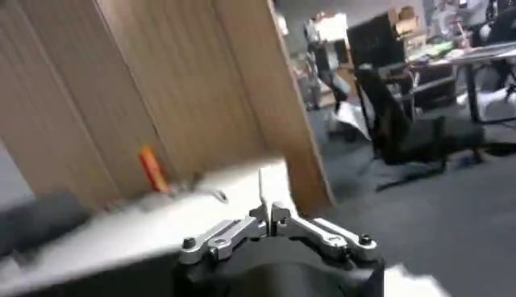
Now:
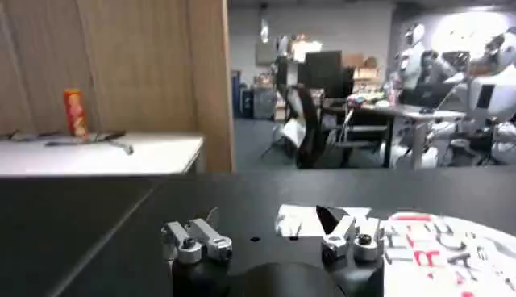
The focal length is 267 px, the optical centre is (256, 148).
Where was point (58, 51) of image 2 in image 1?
[119, 115]
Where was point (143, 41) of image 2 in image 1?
[192, 78]
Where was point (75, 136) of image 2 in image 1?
[159, 192]
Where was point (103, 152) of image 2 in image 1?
[195, 204]
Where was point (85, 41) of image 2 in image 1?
[141, 98]
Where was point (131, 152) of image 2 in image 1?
[224, 199]
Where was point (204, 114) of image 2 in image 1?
[272, 131]
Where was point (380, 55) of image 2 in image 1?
[415, 0]
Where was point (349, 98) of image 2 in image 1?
[409, 61]
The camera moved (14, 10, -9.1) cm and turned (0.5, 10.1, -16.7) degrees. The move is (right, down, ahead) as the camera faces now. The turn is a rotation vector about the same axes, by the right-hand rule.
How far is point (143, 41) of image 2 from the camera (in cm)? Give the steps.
Same point in image 1: (192, 78)
Lens distortion: small
Corrected for the turn = (192, 78) rotated by (-0.5, -10.1, 16.7) degrees = (165, 54)
Disparity in x = 165 - 143 = 22 px
Pixels from centre = 165 - 256 = -91 px
Depth = (focal length × move right - pixels from centre × move ahead) / disparity = (267 × 14 - (-91) × (-9.1)) / 22 = (3738 - 828.1) / 22 = 2909.9 / 22 = 132.3 cm
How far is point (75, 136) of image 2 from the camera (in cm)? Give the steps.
Same point in image 1: (159, 192)
Lens distortion: small
Corrected for the turn = (159, 192) rotated by (-0.5, -10.1, 16.7) degrees = (92, 159)
Disparity in y = 159 - 136 = 23 px
Pixels from centre = 159 - 148 = 11 px
Depth = (focal length × move down - pixels from centre × move ahead) / disparity = (267 × 10 - 11 × (-9.1)) / 23 = (2670 - (-100.1)) / 23 = 2770.1 / 23 = 120.4 cm
